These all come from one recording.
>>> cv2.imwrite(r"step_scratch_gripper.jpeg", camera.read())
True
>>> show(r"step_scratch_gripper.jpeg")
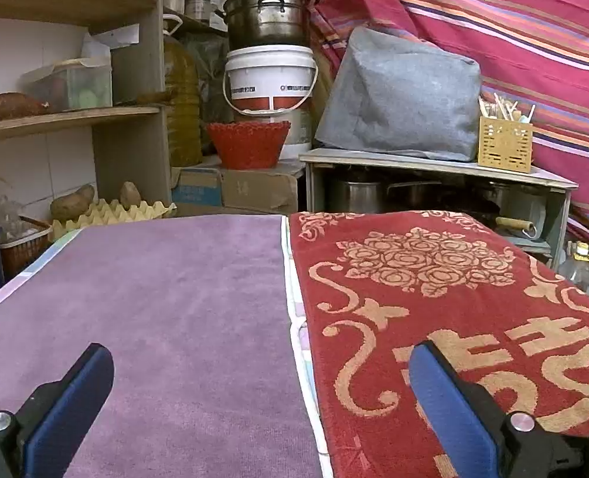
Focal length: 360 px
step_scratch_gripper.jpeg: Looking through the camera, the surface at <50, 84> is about 23.1 inches away.
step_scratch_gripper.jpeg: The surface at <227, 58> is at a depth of 41.9 inches.
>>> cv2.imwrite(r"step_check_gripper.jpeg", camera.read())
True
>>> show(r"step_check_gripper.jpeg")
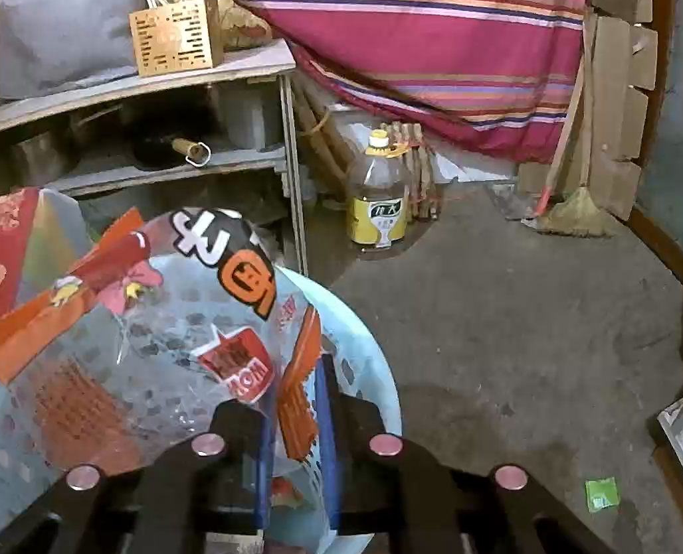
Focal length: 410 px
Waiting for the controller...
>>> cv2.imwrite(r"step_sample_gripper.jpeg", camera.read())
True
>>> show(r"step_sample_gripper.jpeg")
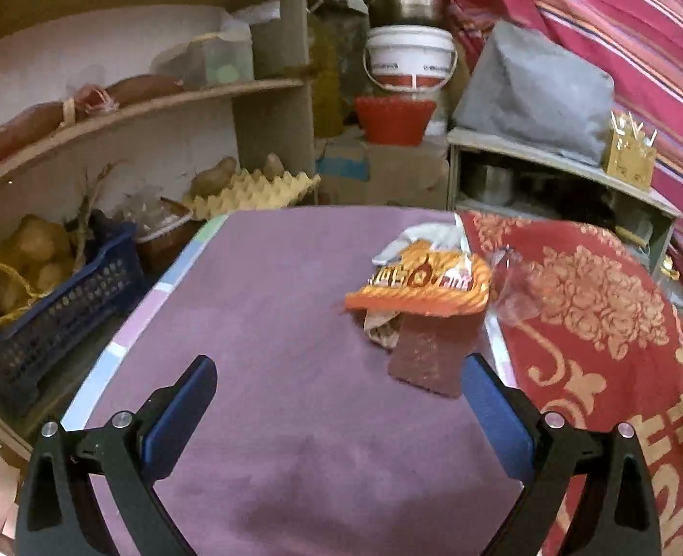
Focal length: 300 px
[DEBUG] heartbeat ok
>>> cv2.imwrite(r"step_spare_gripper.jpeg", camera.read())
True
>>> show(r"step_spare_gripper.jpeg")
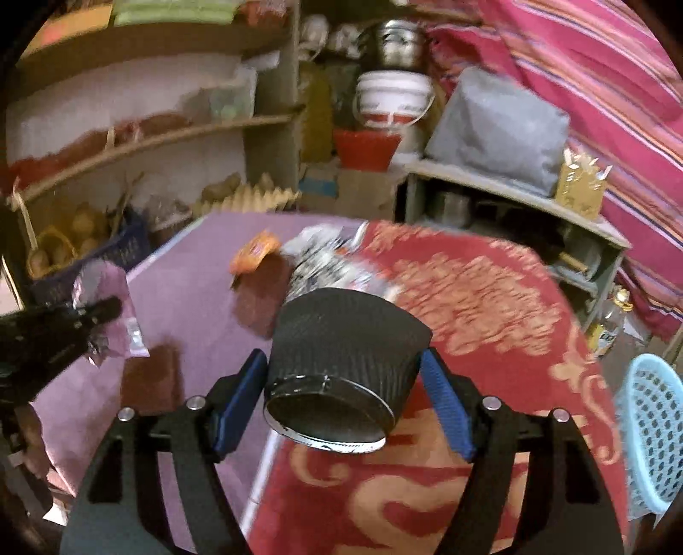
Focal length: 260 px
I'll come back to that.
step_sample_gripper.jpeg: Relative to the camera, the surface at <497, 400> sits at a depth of 3.1 inches.
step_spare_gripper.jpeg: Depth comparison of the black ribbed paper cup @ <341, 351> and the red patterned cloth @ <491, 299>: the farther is the red patterned cloth.
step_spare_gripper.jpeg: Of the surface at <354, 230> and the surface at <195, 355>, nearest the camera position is the surface at <195, 355>.
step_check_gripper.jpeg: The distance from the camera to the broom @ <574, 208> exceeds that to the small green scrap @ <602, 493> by 23.4 inches.
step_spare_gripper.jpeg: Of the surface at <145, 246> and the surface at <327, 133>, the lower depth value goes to the surface at <145, 246>.
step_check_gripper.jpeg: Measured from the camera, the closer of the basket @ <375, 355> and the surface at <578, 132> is the basket @ <375, 355>.
